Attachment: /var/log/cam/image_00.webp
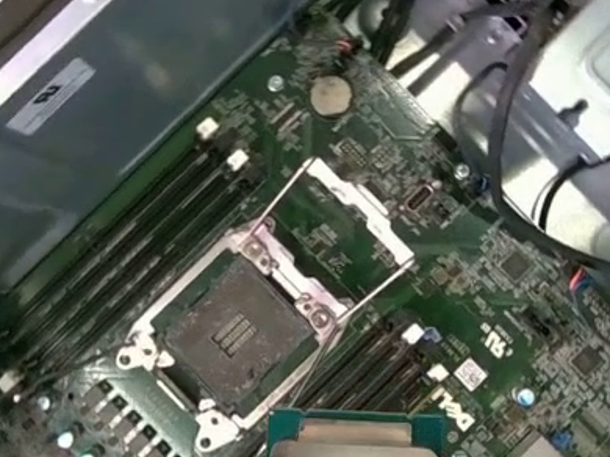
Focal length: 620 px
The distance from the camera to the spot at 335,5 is 33 centimeters.
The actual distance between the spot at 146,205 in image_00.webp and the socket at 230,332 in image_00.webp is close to 7 centimeters.
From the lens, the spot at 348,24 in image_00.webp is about 33 centimeters away.
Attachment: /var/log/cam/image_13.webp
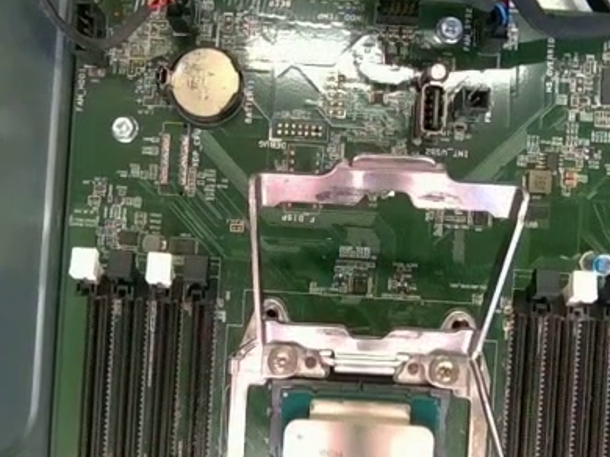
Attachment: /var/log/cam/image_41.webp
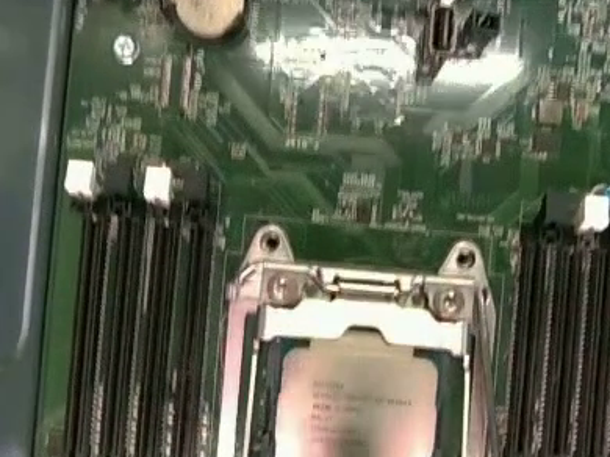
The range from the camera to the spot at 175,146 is 18 centimeters.
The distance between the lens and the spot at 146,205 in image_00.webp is 30 centimeters.
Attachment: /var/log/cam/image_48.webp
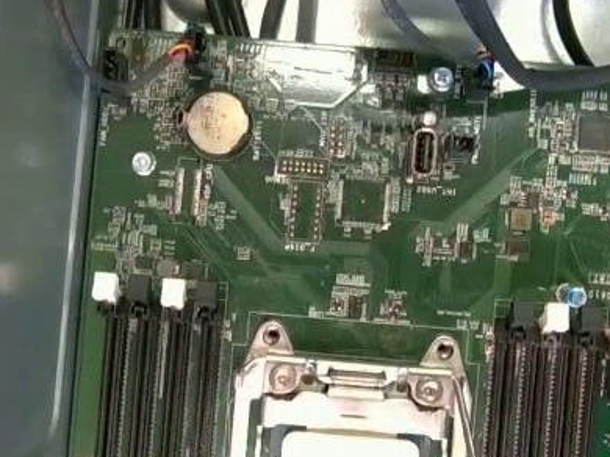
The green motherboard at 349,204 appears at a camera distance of 20 centimeters.
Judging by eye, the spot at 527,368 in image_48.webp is 20 centimeters from the camera.
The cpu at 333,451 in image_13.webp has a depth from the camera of 17 centimeters.
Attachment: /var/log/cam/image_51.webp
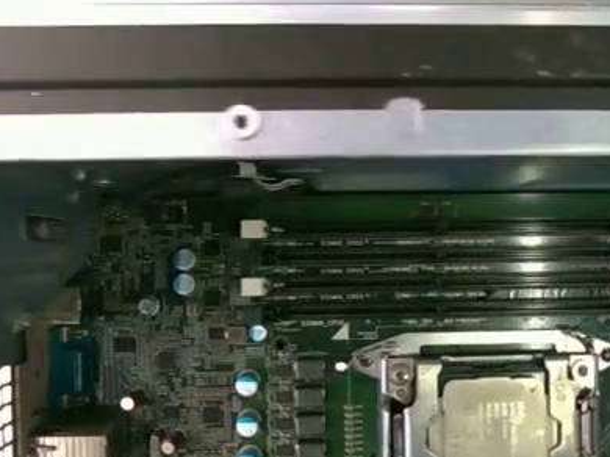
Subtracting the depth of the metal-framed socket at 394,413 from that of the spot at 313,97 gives -14 centimeters.
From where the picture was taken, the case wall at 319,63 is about 9 centimeters away.
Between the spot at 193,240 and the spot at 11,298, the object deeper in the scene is the spot at 193,240.
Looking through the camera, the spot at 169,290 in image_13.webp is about 18 centimeters away.
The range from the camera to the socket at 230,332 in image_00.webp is 30 centimeters.
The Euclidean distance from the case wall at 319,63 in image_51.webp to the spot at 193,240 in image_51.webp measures 16 centimeters.
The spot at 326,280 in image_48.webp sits 20 centimeters from the camera.
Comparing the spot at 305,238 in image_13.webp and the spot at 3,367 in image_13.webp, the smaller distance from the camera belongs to the spot at 3,367 in image_13.webp.
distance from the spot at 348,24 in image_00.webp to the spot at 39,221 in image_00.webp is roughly 18 centimeters
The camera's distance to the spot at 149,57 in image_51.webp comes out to 9 centimeters.
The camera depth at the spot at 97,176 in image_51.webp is 18 centimeters.
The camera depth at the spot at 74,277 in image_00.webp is 30 centimeters.
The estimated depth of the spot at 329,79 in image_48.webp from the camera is 21 centimeters.
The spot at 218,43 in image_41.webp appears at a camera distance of 18 centimeters.
